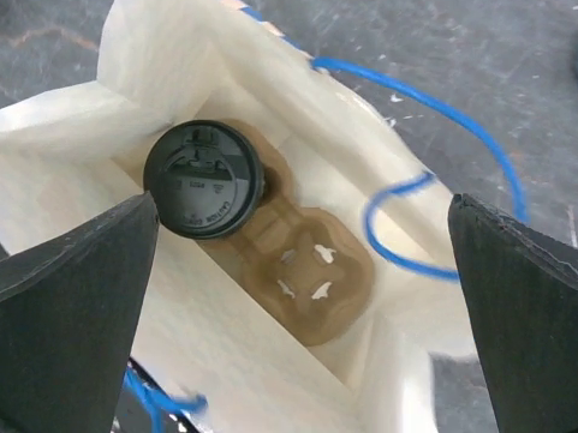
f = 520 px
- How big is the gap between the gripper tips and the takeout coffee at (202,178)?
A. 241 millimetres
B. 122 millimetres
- A
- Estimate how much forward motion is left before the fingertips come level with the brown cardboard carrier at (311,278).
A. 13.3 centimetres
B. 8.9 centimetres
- A
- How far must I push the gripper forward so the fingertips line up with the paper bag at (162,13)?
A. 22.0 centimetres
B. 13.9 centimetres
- B
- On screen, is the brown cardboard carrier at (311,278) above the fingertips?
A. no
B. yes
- A
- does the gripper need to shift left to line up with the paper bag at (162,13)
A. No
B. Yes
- B
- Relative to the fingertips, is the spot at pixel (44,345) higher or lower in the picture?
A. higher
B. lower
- B
